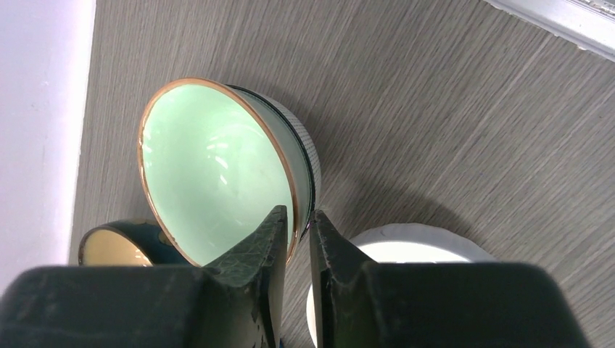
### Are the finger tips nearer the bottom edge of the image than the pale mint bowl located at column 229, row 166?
Yes.

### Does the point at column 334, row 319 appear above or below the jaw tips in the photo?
Below.

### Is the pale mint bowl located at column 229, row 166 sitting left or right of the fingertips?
Left.

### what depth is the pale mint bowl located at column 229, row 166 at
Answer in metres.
Around 0.208 m.

